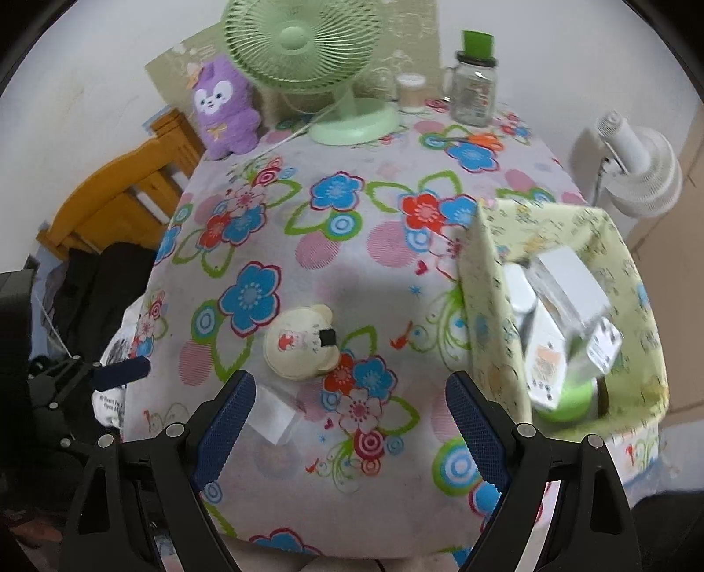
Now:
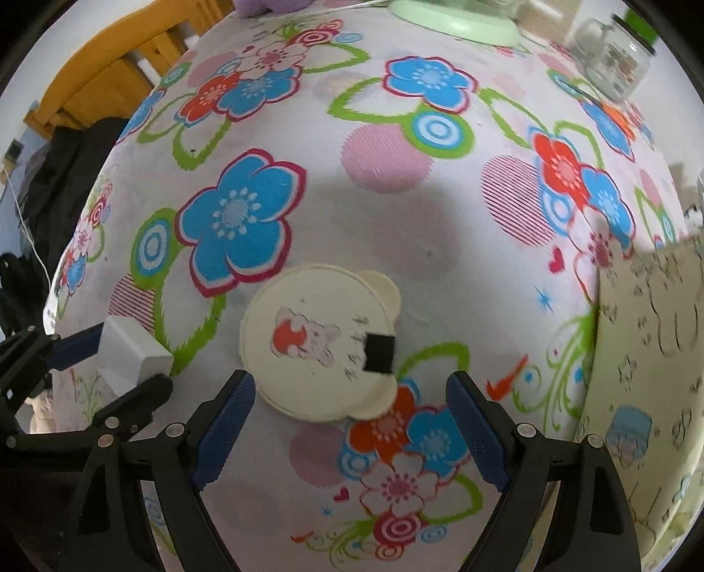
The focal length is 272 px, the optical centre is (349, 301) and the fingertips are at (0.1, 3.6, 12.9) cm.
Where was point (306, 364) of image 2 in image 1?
[295, 351]
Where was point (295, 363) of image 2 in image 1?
[290, 352]
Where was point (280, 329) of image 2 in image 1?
[281, 339]
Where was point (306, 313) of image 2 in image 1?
[291, 329]
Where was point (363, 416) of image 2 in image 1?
[325, 369]
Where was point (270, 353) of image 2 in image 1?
[278, 351]
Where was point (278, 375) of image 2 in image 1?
[283, 360]
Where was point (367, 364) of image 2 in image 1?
[322, 344]
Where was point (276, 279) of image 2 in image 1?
[276, 319]
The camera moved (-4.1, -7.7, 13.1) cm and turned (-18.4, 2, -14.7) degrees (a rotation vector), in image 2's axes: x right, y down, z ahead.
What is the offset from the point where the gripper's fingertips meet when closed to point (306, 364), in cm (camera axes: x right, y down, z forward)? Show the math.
In image 1: (295, 351)
Lens distortion: small
With the camera's turn undone = (295, 351) rotated by (18.4, -2, 14.7) degrees = (285, 247)
Parallax in y = 247 − 364 = -117 px
Pixels from centre = 247 − 301 = -54 px
Depth = (focal length × move down − pixels from centre × move ahead) ÷ parallax = (272 × (-7.7) − (-54) × 13.1) ÷ (-117) = (-2094.4 − (-707.4)) ÷ (-117) = -1387 ÷ (-117) = 11.9 cm
Right of the camera ≈ -2.0 cm
Down from the camera ≈ 2.8 cm
From the fingertips = (right, down, depth) − fingertips = (-2.0, 2.8, 11.9) − (0.1, 3.6, 12.9) = (-2.1, -0.8, -1.0) cm
Between the fingers? maybe
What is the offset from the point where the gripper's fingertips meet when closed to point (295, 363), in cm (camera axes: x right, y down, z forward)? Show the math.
In image 1: (290, 352)
Lens distortion: small
With the camera's turn undone = (290, 352) rotated by (18.4, -2, 14.7) degrees = (280, 247)
Parallax in y = 247 − 363 = -116 px
Pixels from centre = 247 − 301 = -54 px
Depth = (focal length × move down − pixels from centre × move ahead) ÷ parallax = (272 × (-7.7) − (-54) × 13.1) ÷ (-116) = (-2094.4 − (-707.4)) ÷ (-116) = -1387 ÷ (-116) = 12.0 cm
Right of the camera ≈ -2.5 cm
Down from the camera ≈ 2.8 cm
From the fingertips = (right, down, depth) − fingertips = (-2.5, 2.8, 12.0) − (0.1, 3.6, 12.9) = (-2.6, -0.8, -0.9) cm
Between the fingers? maybe
